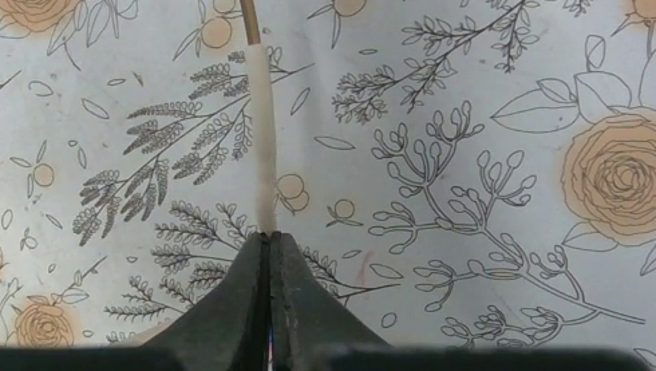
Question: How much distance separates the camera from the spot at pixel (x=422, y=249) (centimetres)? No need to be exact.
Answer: 20cm

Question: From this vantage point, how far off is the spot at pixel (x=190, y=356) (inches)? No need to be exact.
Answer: 3in

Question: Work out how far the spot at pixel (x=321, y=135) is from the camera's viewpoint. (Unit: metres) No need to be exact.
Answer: 0.20m

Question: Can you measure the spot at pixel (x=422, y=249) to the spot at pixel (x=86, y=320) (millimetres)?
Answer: 134mm

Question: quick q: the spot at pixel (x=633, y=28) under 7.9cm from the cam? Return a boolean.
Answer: false

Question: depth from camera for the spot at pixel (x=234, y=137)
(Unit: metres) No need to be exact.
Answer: 0.21m

